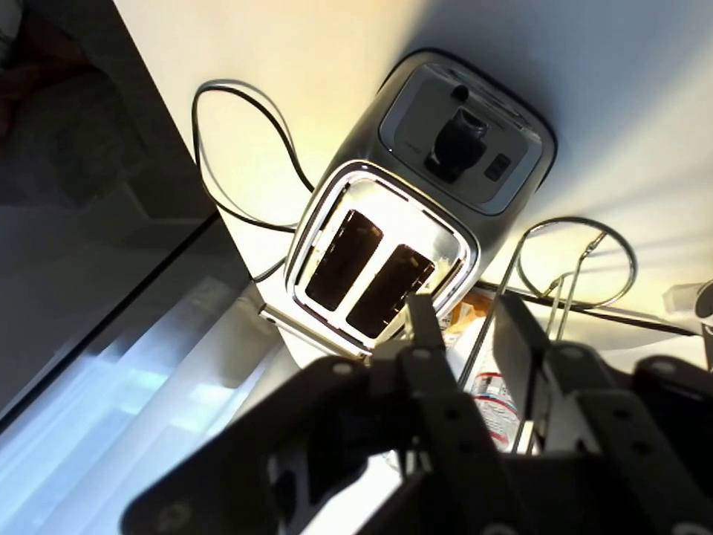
Please identify which of the spot at pixel [255, 417] and the spot at pixel [97, 424] is nearest the camera.
the spot at pixel [255, 417]
Which is closer: the spot at pixel [143, 160], the spot at pixel [249, 168]?
the spot at pixel [249, 168]
What's the z-distance of the spot at pixel [578, 459] from the camera?
0.095 m
Judging by depth only, is the spot at pixel [521, 472] nearer to the viewer than the spot at pixel [69, 273]? Answer yes or no.
yes
If I drew a straight line from the spot at pixel [521, 472] to the spot at pixel [143, 160], how long would it be?
1.432 m
How far from the spot at pixel [249, 168] is the spot at pixel [69, 273]?
1.474 m
